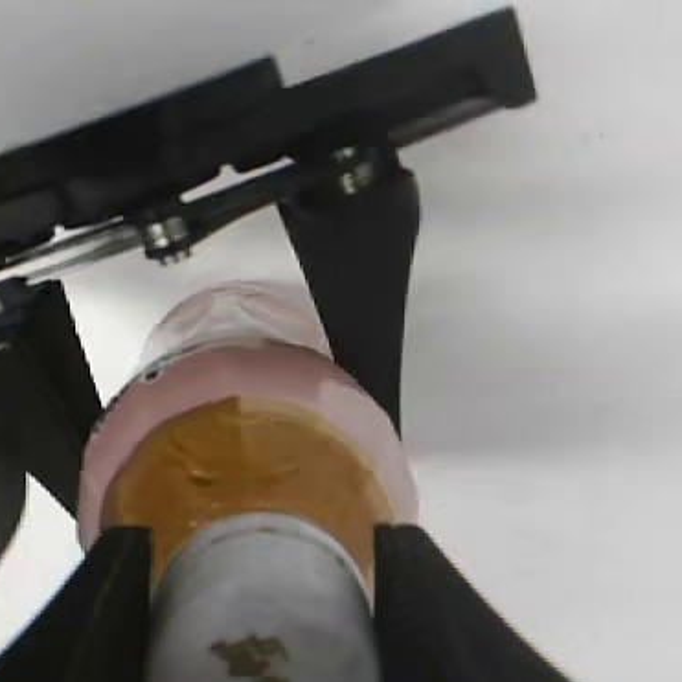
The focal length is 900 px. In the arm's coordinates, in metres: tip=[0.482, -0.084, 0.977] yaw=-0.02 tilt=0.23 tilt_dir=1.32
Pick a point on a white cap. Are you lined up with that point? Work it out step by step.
White cap: at (263, 671)
Spot straight below the gripper: (266, 595)
Error right in the image ≈ -0.001 m
Error up in the image ≈ -0.003 m
Image right, in the arm's axes = (cos(yaw), sin(yaw)) = (cos(-0.02), sin(-0.02)) = (1.000, -0.020)
Image up, in the arm's axes = (-sin(yaw), cos(yaw)) = (0.020, 1.000)
Move = error right × image right + error up × image up = -0.001 × (1.000, -0.020) + (-0.003) × (0.020, 1.000) = (-0.001, -0.003) m
Target = tip + move = (0.482, -0.084) + (-0.001, -0.003) = (0.481, -0.087) m
Distance to move = √((-0.001)² + (-0.003)²) = 0.003 m
Lined up (within 0.02 m)? 0.003 < 0.02, so yes
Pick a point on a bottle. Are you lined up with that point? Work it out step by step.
Bottle: at (260, 467)
Spot straight below the gripper: (266, 595)
Error right in the image ≈ 0.001 m
Error up in the image ≈ 0.011 m
Image right, in the arm's axes = (cos(yaw), sin(yaw)) = (cos(-0.02), sin(-0.02)) = (1.000, -0.020)
Image up, in the arm's axes = (-sin(yaw), cos(yaw)) = (0.020, 1.000)
Move = error right × image right + error up × image up = 0.001 × (1.000, -0.020) + 0.011 × (0.020, 1.000) = (0.001, 0.011) m
Target = tip + move = (0.482, -0.084) + (0.001, 0.011) = (0.483, -0.073) m
Distance to move = √(0.001² + 0.011²) = 0.011 m
Lined up (within 0.02 m)? 0.011 < 0.02, so yes
